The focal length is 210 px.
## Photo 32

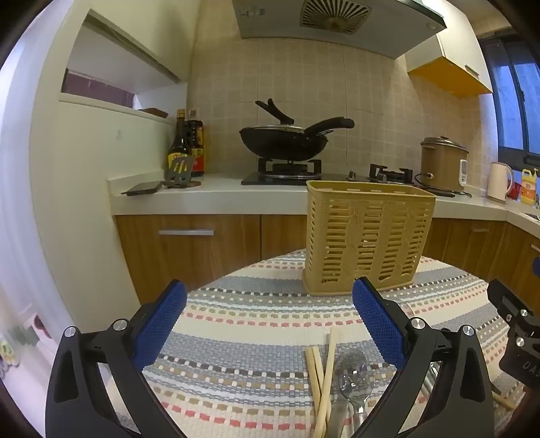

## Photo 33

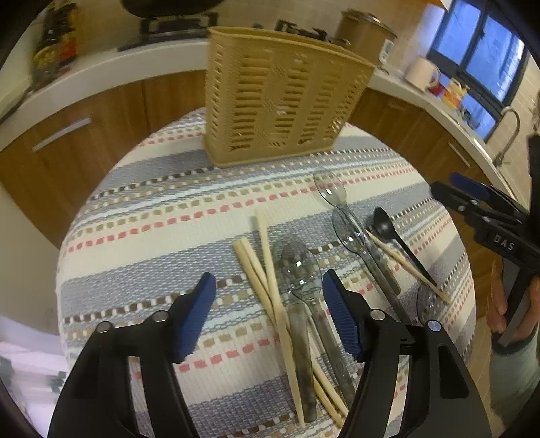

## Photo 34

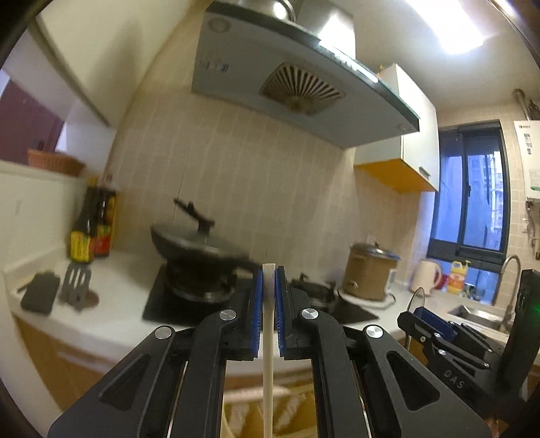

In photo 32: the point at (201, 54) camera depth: 778 millimetres.
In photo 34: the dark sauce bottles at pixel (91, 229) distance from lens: 453 millimetres.
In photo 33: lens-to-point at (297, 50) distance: 129 millimetres.
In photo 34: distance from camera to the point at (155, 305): 402 millimetres.
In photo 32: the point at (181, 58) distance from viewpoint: 686 millimetres.
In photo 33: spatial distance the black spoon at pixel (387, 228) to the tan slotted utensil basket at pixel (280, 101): 178 millimetres.
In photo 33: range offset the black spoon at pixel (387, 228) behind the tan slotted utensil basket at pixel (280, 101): 31 millimetres.
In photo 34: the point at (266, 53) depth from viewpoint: 504 millimetres.
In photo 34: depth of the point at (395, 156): 843 millimetres.
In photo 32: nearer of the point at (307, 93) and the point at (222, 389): The point at (222, 389).
